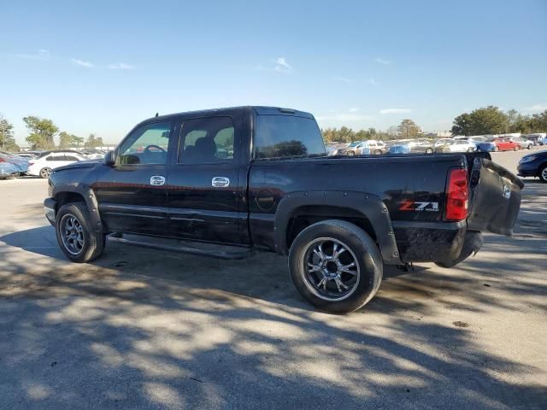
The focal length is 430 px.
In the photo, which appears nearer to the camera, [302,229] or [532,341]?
[532,341]

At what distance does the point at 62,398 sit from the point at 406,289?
3.20 meters

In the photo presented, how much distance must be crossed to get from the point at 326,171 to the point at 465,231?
124 cm

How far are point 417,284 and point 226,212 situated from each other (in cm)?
214

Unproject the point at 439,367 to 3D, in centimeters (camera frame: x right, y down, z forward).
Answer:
(112, 110, 287)

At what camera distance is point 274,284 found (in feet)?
15.3

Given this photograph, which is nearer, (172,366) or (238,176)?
(172,366)

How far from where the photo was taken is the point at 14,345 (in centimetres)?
339

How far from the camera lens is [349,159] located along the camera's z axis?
3766mm

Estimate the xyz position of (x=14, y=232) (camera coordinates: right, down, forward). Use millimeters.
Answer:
(-4903, 527, 8094)

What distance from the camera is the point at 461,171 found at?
3.26 m

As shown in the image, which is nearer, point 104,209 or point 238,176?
point 238,176

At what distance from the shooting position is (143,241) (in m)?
5.31

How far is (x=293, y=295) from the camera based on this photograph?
170 inches

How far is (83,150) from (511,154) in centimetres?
3607

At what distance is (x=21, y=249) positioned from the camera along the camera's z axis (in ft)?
21.9

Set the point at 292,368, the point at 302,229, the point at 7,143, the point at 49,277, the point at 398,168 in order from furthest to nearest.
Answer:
1. the point at 7,143
2. the point at 49,277
3. the point at 302,229
4. the point at 398,168
5. the point at 292,368

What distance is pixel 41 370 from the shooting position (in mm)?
3006

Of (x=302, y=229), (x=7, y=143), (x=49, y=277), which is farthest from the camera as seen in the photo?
(x=7, y=143)

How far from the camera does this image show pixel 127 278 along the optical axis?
16.6ft

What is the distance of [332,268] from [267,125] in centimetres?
171

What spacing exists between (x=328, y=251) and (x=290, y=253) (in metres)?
0.35

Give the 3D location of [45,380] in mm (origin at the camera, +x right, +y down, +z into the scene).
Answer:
(-1530, 1180, 2867)
